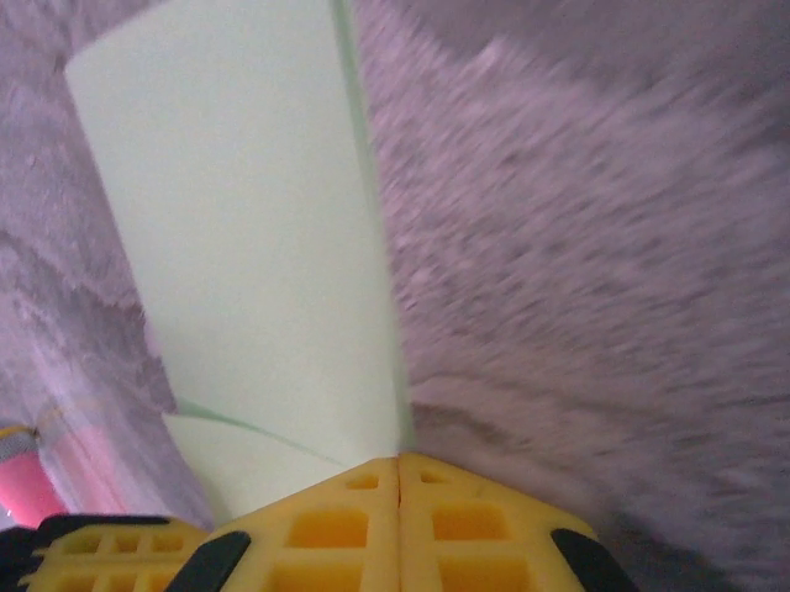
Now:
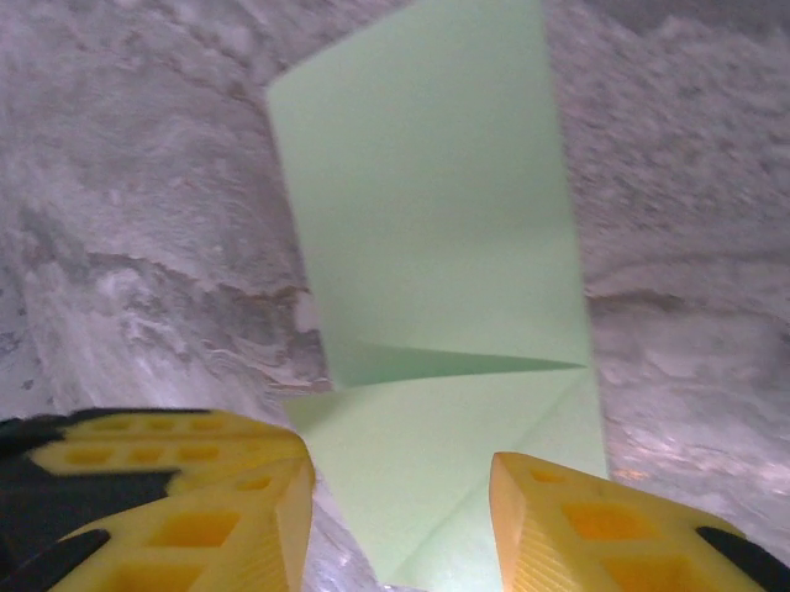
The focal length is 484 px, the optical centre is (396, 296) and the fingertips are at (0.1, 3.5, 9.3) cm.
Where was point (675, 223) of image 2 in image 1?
[498, 337]
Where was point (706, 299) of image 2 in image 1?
[535, 442]
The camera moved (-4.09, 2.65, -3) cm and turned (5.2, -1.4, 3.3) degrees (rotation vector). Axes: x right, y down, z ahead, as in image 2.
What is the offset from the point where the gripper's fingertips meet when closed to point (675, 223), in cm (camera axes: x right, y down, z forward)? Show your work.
Same point in image 1: (498, 337)
Lens distortion: small
With the camera's turn undone = (498, 337) rotated by (-5.2, 1.4, -3.3) degrees = (515, 376)
Parallax in x = 515 − 675 = -160 px
Pixels from centre = 515 − 396 = 119 px
Depth = (focal length × move right − pixels from centre × move ahead) ÷ parallax = (484 × (-4.09) − 119 × (-3)) ÷ (-160) = (-1979.56 − (-357)) ÷ (-160) = -1622.56 ÷ (-160) = 10.1 cm
Right of the camera = (x − centre x) × depth ÷ focal length = (675 − 396) × 10.1 ÷ 484 = 5.8 cm
Down from the camera = (y − centre y) × depth ÷ focal length = (223 − 296) × 10.1 ÷ 484 = -1.5 cm
From the fingertips = (right, down, depth) − fingertips = (5.8, -1.5, 10.1) − (0.1, 3.5, 9.3) = (5.7, -5.0, 0.8) cm
Would the fingertips close on that exact spot? no
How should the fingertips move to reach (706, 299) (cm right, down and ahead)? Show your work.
Same point in image 1: (535, 442)
Lens distortion: small
With the camera's turn undone = (535, 442) rotated by (-5.2, 1.4, -3.3) degrees = (562, 484)
Parallax in y = 484 − 299 = 185 px
Pixels from centre = 484 − 296 = 188 px
Depth = (focal length × move down − pixels from centre × move ahead) ÷ parallax = (484 × 2.65 − 188 × (-3)) ÷ 185 = (1282.6 − (-564)) ÷ 185 = 1846.6 ÷ 185 = 10.0 cm
Right of the camera = (x − centre x) × depth ÷ focal length = (706 − 396) × 10.0 ÷ 484 = 6.4 cm
Down from the camera = (y − centre y) × depth ÷ focal length = (299 − 296) × 10.0 ÷ 484 = 0.1 cm
From the fingertips = (right, down, depth) − fingertips = (6.4, 0.1, 10.0) − (0.1, 3.5, 9.3) = (6.3, -3.4, 0.7) cm
Would the fingertips close on that exact spot? no
